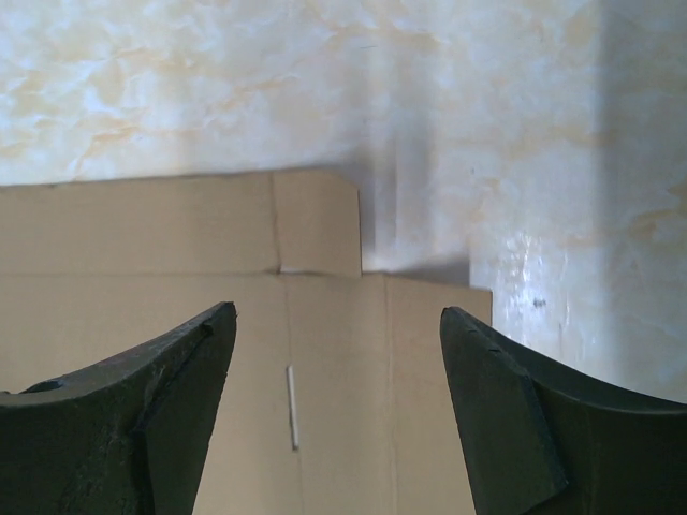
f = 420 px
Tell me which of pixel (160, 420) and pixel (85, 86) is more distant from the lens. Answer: pixel (85, 86)
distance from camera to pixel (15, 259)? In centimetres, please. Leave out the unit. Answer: 28.5
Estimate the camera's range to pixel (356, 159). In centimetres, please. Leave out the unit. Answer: 23.3
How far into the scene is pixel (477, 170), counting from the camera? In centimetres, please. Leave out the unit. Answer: 22.3
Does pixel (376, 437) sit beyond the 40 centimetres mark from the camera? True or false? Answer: False.
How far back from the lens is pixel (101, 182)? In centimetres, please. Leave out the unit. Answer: 26.3
